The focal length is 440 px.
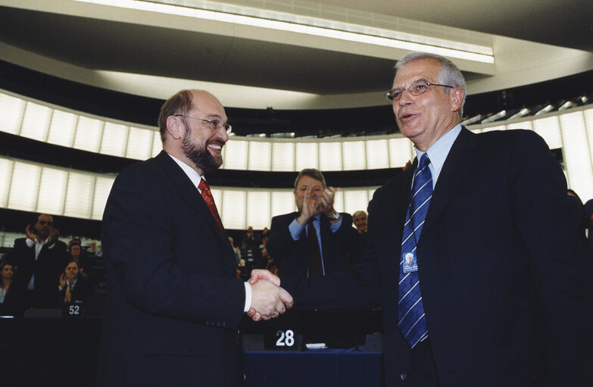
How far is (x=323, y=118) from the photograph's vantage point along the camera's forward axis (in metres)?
16.6

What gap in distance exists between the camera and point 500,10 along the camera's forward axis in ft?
36.6

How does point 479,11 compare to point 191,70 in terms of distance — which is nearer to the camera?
point 479,11

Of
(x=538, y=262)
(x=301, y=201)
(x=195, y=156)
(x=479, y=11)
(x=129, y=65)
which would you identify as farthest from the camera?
(x=129, y=65)

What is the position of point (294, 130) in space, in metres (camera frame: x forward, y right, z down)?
(16.41, -0.06, -2.36)

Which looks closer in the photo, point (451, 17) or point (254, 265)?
point (254, 265)

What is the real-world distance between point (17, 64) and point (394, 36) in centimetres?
1138

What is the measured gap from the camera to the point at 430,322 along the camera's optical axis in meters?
1.35

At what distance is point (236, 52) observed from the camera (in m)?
13.4

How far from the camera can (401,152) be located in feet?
49.5

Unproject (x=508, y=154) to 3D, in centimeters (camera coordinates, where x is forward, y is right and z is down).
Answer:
(144, 70, -13)

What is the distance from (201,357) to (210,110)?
3.81 ft

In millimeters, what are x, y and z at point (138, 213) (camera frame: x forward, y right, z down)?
(1636, -593, 77)

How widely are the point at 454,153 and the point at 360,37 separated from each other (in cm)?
1297

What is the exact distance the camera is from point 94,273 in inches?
345

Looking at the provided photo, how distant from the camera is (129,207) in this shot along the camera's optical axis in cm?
165

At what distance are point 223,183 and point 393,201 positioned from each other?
45.9ft

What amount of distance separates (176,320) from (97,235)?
1290cm

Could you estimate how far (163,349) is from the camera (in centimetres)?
156

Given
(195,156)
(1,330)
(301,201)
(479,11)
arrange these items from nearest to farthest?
1. (195,156)
2. (1,330)
3. (301,201)
4. (479,11)

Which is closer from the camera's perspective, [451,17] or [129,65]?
[451,17]

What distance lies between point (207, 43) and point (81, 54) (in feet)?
13.7

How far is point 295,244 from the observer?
3.70 meters
